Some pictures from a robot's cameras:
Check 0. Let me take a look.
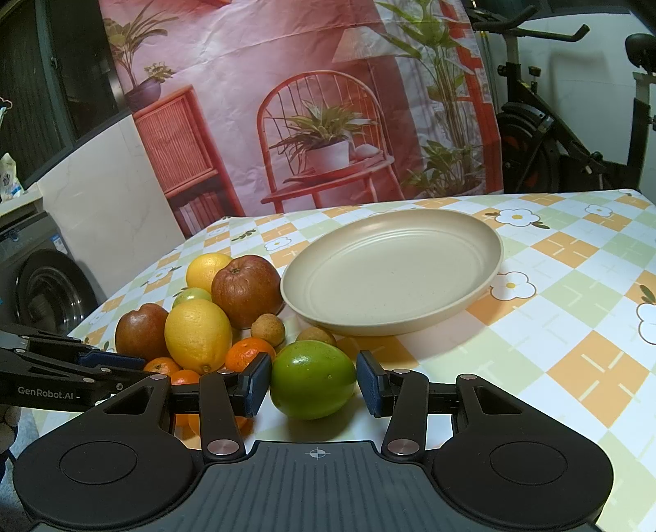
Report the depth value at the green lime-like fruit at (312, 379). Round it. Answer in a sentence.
The distance between the lens and the green lime-like fruit at (312, 379) is 13 cm.
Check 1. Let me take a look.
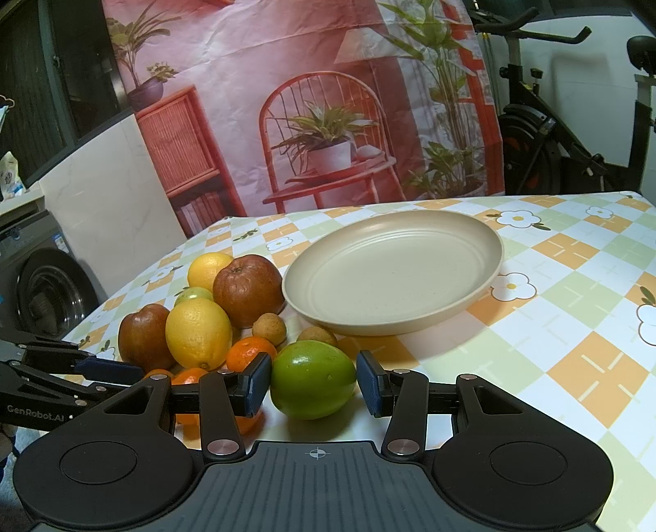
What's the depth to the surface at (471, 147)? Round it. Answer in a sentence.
The depth of the surface at (471, 147) is 97 cm.
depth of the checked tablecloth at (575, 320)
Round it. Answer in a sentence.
The distance from the camera to the checked tablecloth at (575, 320) is 15 cm.
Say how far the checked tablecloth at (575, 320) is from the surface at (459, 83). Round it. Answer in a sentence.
The segment joining the checked tablecloth at (575, 320) and the surface at (459, 83) has a length of 109 cm.
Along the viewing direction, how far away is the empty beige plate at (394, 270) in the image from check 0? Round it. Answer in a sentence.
By my estimate, the empty beige plate at (394, 270) in the image from check 0 is 27 cm from the camera.
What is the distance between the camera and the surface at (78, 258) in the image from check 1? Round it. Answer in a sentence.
From where the picture was taken, the surface at (78, 258) in the image from check 1 is about 111 cm away.
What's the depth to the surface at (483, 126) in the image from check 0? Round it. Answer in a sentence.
The camera is separated from the surface at (483, 126) in the image from check 0 by 93 cm.
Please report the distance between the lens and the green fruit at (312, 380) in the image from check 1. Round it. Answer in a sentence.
The green fruit at (312, 380) in the image from check 1 lies at roughly 13 cm from the camera.
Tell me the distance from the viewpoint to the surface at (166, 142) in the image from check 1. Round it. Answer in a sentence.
The surface at (166, 142) in the image from check 1 sits 77 cm from the camera.
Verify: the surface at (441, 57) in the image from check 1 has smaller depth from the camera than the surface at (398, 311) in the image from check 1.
nope
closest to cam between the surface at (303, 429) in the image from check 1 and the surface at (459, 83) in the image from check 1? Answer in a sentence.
Of the surface at (303, 429) in the image from check 1 and the surface at (459, 83) in the image from check 1, the one in front from the camera's view is the surface at (303, 429) in the image from check 1.
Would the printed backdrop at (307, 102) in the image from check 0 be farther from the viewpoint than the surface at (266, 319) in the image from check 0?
yep
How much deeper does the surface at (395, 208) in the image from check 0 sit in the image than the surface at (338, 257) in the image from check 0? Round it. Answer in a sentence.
The difference in camera distance, the surface at (395, 208) in the image from check 0 minus the surface at (338, 257) in the image from check 0, is 11 cm.
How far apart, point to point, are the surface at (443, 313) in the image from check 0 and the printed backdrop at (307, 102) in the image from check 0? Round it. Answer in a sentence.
The distance of the surface at (443, 313) in the image from check 0 from the printed backdrop at (307, 102) in the image from check 0 is about 86 cm.
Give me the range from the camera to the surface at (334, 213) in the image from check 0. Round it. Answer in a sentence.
The range from the camera to the surface at (334, 213) in the image from check 0 is 49 cm.
